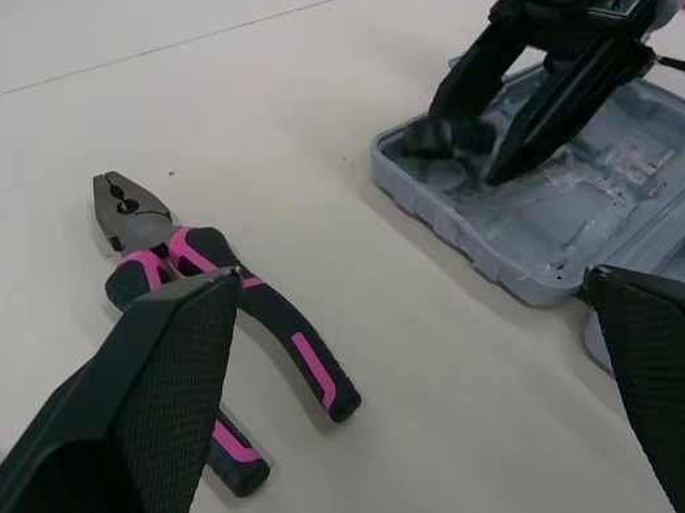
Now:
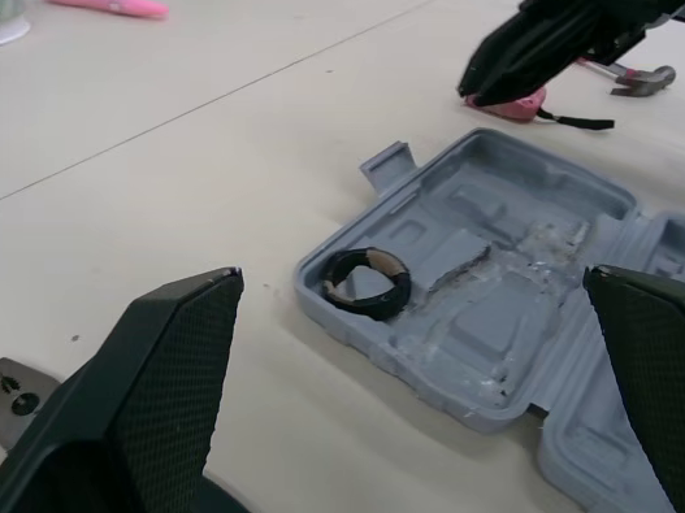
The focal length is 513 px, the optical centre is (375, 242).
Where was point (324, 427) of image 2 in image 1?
[381, 277]
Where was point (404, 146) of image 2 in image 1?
hidden
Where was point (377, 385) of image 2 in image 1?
[436, 252]
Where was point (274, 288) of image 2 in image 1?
[351, 162]
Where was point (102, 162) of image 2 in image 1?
[209, 43]
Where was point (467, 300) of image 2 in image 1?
[536, 196]
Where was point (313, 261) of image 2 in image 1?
[393, 136]
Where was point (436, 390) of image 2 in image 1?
[493, 256]
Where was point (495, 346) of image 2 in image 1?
[558, 237]
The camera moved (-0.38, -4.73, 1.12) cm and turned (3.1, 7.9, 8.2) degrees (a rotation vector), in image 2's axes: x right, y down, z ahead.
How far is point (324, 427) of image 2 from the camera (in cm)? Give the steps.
Match in image 1: (381, 277)
Lens distortion: small
Corrected for the turn = (381, 277) rotated by (-3.1, -7.9, -8.2) degrees = (317, 309)
Parallax in y = 309 - 427 = -118 px
Pixels from centre = 309 - 242 = 67 px
Depth = (focal length * move down - pixels from centre * move ahead) / parallax = (513 * (-4.73) - 67 * 1.12) / (-118) = (-2426.49 - 75.04) / (-118) = -2501.53 / (-118) = 21.2 cm
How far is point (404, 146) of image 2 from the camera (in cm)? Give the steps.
Match in image 1: hidden, so can't triangulate
Depth ~ 30.3 cm
